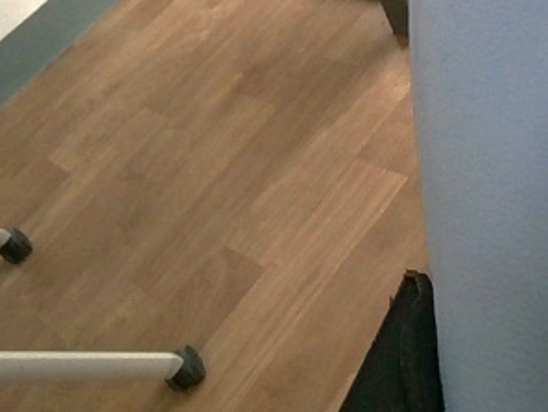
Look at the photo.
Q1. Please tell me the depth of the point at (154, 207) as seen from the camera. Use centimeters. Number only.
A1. 118.6

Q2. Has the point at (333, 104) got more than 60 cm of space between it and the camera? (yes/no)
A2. Yes.

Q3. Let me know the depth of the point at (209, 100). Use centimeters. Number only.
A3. 130.1

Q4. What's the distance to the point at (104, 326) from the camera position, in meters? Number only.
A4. 1.075

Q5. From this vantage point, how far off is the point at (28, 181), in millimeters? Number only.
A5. 1368

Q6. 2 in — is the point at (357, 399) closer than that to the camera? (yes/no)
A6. No.

